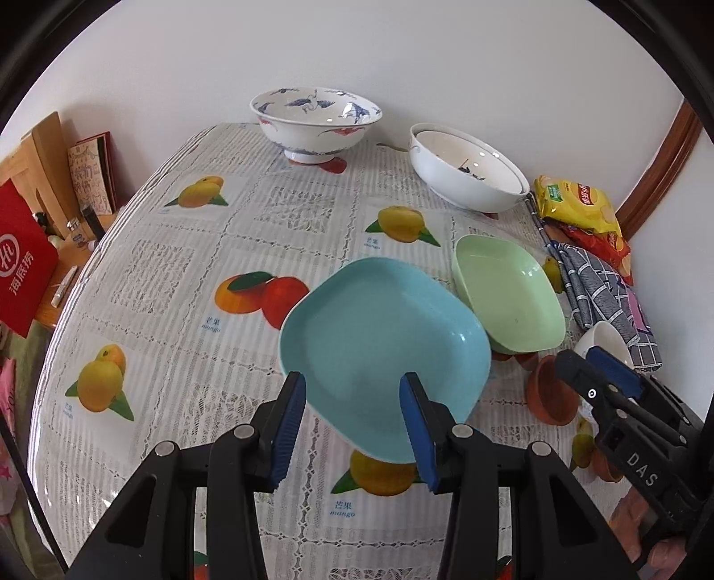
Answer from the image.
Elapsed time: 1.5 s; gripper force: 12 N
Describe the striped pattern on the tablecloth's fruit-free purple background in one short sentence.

The tablecloth isn't purple or fruit-free; it is whitish with printed fruit.

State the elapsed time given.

1.5 s

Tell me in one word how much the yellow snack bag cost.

Unknown

What's the distance from my viewpoint to the blue plate @ <384, 353>? Answer in inches.

8.2 inches

Is the gap between the camera and the surface at <364, 533> smaller than 3 inches?

Nope

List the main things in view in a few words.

Plate, bowls, green dish, snack bags, cloth, gripper

